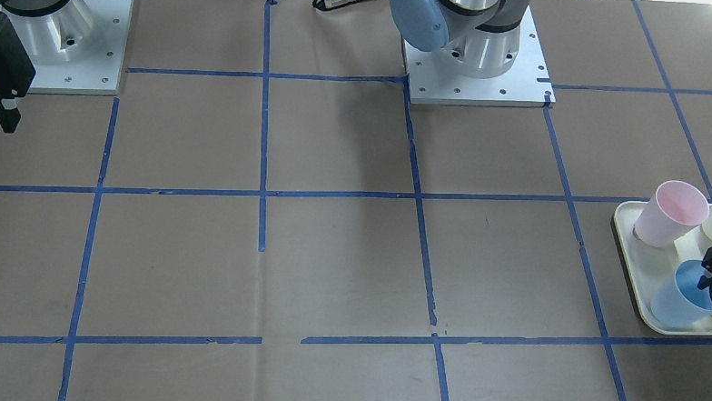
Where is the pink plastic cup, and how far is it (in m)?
(675, 206), 0.937 m
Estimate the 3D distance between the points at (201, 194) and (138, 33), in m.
0.373
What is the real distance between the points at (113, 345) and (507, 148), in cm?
68.2
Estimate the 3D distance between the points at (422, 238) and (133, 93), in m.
0.532
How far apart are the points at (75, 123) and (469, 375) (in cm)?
72.0
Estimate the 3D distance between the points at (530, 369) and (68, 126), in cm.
79.2
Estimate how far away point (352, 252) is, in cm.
92.6
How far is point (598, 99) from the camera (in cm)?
109.6
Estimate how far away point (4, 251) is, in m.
0.902
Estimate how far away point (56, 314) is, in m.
0.857
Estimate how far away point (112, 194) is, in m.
0.952
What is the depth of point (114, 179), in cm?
97.1
